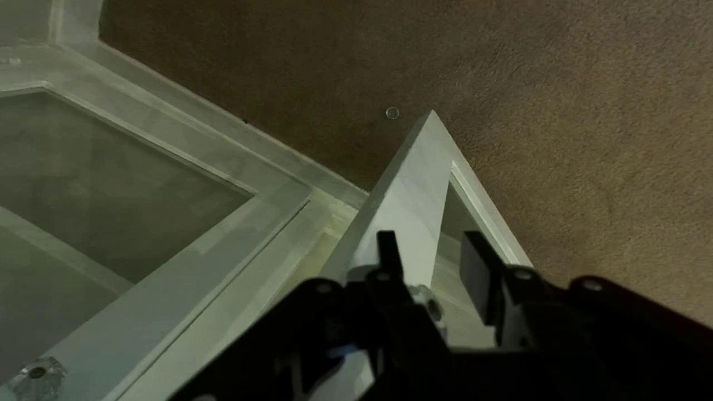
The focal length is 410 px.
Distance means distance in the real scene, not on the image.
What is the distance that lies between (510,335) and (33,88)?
2.416 feet

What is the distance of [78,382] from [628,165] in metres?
0.71

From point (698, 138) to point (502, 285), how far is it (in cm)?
64.3

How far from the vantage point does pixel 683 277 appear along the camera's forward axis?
2.176 feet

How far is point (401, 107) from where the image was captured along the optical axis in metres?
0.66

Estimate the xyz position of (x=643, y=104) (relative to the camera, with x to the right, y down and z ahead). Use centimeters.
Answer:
(40.5, -14.1, 58.3)

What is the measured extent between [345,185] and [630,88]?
0.45 meters

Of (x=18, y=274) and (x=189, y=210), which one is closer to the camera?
(x=18, y=274)

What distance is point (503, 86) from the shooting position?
61.8cm

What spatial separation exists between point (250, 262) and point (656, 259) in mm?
635

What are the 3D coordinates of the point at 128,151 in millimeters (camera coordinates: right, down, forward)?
(-336, -75, 594)

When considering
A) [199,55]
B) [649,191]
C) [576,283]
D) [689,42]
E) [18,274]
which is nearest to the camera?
[576,283]

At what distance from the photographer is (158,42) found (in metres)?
0.72

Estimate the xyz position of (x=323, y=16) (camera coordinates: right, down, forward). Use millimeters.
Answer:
(-57, -292, 639)

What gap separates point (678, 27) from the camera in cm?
53.9

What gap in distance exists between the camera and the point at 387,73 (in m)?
0.65

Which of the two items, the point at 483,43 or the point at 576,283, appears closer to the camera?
the point at 576,283

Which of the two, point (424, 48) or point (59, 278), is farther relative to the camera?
point (424, 48)

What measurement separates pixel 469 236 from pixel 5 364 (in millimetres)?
395

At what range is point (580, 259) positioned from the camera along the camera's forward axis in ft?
2.27

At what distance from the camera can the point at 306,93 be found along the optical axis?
2.266 ft

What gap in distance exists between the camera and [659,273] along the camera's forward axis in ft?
2.20

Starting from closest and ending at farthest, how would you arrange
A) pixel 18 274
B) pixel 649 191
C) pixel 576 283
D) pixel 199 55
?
pixel 576 283 < pixel 18 274 < pixel 649 191 < pixel 199 55
